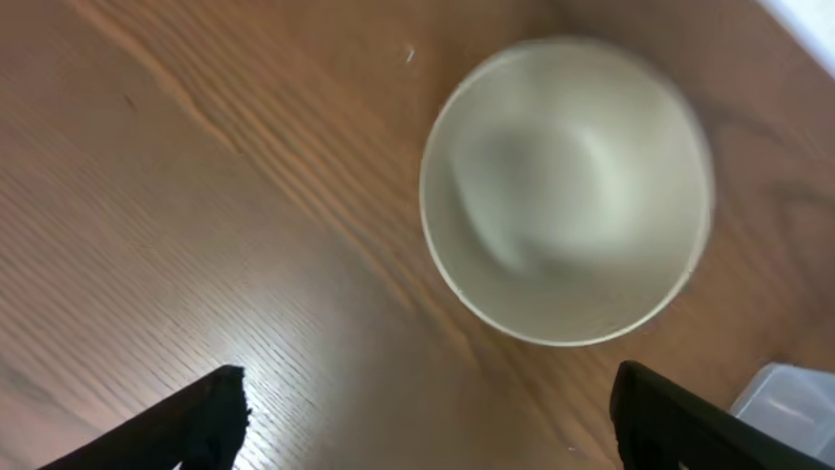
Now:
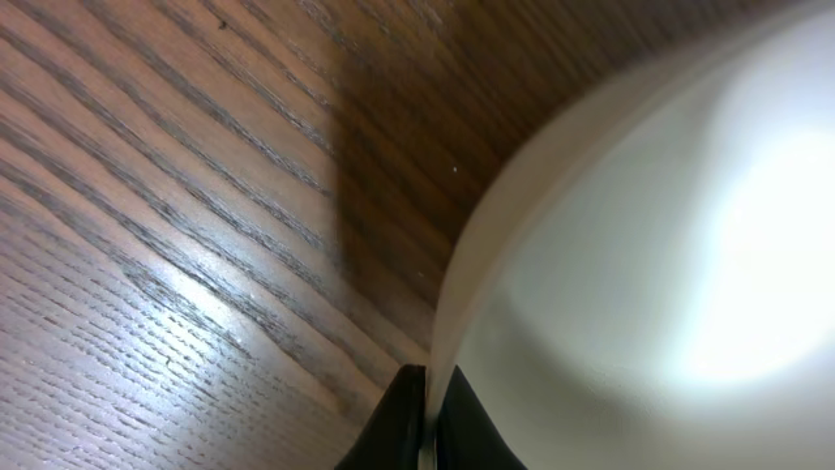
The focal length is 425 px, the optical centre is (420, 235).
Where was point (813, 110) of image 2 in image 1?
[624, 166]
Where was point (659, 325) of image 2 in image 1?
[577, 275]
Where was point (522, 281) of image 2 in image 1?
[503, 249]
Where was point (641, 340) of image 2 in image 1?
[569, 283]
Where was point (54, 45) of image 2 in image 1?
[318, 147]
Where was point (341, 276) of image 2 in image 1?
[417, 242]
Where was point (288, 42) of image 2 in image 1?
[400, 144]
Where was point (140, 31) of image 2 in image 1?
[347, 142]
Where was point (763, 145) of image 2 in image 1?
[609, 182]
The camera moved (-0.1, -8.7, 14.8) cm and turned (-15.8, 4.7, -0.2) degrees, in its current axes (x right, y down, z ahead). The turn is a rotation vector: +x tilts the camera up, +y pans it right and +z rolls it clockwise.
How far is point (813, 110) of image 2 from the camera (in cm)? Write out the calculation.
Match in image 1: (624, 166)
Lens distortion: small
Corrected for the turn = (624, 166) rotated by (15.8, -4.7, 0.2) degrees = (598, 42)
Disparity in x = 598 - 813 = -215 px
Pixels from centre = 598 - 420 = 178 px
Depth = (focal length × move right - pixels from centre × move ahead) / disparity = (425 × (-0.1) - 178 × 14.8) / (-215) = (-42.5 - 2634.4) / (-215) = -2676.9 / (-215) = 12.5 cm
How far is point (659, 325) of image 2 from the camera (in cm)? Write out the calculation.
Match in image 1: (577, 275)
Lens distortion: small
Corrected for the turn = (577, 275) rotated by (15.8, -4.7, 0.2) degrees = (540, 158)
Disparity in y = 158 - 325 = -167 px
Pixels from centre = 158 - 235 = -77 px
Depth = (focal length × move down - pixels from centre × move ahead) / disparity = (425 × (-8.7) - (-77) × 14.8) / (-167) = (-3697.5 - (-1139.6)) / (-167) = -2557.9 / (-167) = 15.3 cm
